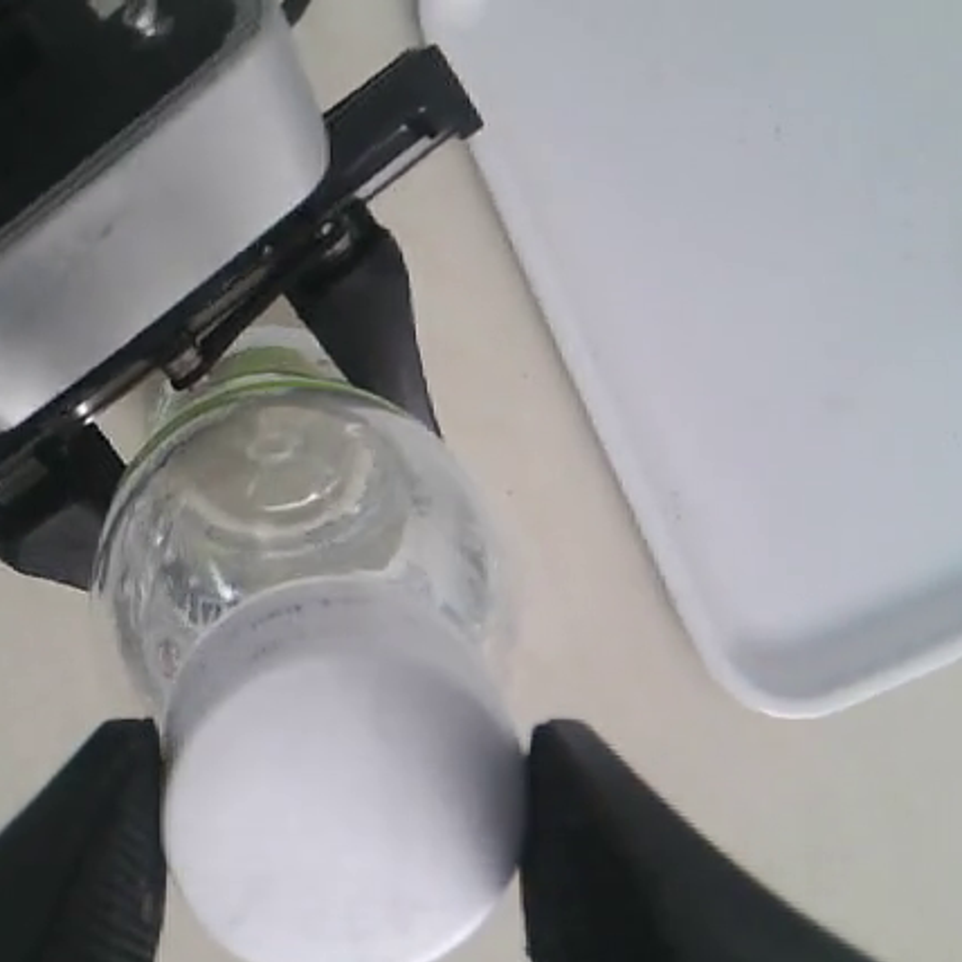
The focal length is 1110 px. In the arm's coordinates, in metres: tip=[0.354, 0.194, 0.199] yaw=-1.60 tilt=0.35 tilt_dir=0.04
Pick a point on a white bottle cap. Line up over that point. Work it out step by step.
White bottle cap: pixel (338, 812)
Where the gripper would land: (342, 601)
Offset right in the picture: about -0.001 m
Offset up in the picture: about 0.007 m, ignoring height (the point only appears below the landing spot because of the viewpoint)
Picture right, in the arm's axes = (cos(yaw), sin(yaw)) = (cos(-1.60), sin(-1.60)) = (-0.029, -1.000)
Picture up, in the arm's axes = (-sin(yaw), cos(yaw)) = (1.000, -0.029)
Move = offset right * picture right + offset up * picture up = -0.001 * (-0.029, -1.000) + 0.007 * (1.000, -0.029) = (0.007, 0.001) m
New position = tip + move = (0.354, 0.194) + (0.007, 0.001) = (0.361, 0.195) m
Length of the move = sqrt(0.007^2 + 0.001^2) = 0.007 m
Already lined up (within 0.02 m)? 0.007 < 0.02, so yes
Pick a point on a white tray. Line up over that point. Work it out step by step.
White tray: pixel (787, 295)
Where the gripper would land: (342, 601)
Offset right in the picture: about 0.134 m
Offset up in the picture: about 0.098 m
Picture right, in the arm's axes = (cos(yaw), sin(yaw)) = (cos(-1.60), sin(-1.60)) = (-0.029, -1.000)
Picture up, in the arm's axes = (-sin(yaw), cos(yaw)) = (1.000, -0.029)
Move = offset right * picture right + offset up * picture up = 0.134 * (-0.029, -1.000) + 0.098 * (1.000, -0.029) = (0.094, -0.137) m
New position = tip + move = (0.354, 0.194) + (0.094, -0.137) = (0.448, 0.057) m
Length of the move = sqrt(0.094^2 + (-0.137)^2) = 0.166 m
Already lined up (within 0.02 m)? 0.166 >= 0.02, so no
